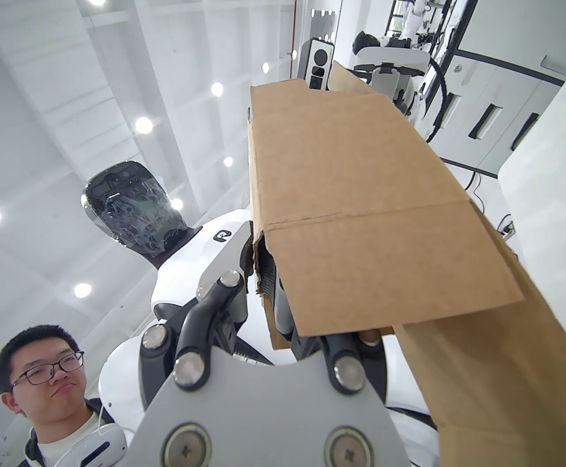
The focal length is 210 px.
camera range gap pixel [126, 30] over the carton @ [353, 199] ... 317 cm
camera range gap pixel [265, 71] over pixel [148, 376] ... 482 cm
camera range gap pixel [211, 27] over pixel [73, 209] ... 62 cm
